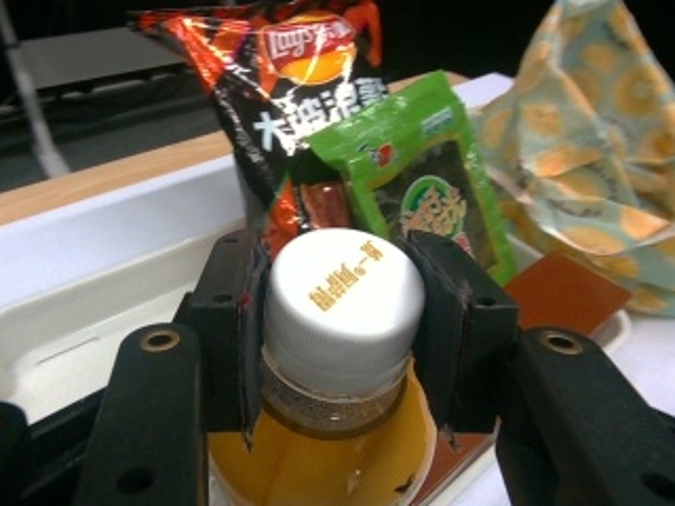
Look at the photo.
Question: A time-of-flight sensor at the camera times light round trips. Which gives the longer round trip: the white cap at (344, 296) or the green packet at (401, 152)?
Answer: The green packet.

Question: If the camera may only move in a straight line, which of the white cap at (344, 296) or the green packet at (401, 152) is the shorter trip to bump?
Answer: The white cap.

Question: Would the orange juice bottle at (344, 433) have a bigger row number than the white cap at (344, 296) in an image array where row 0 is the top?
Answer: Yes.

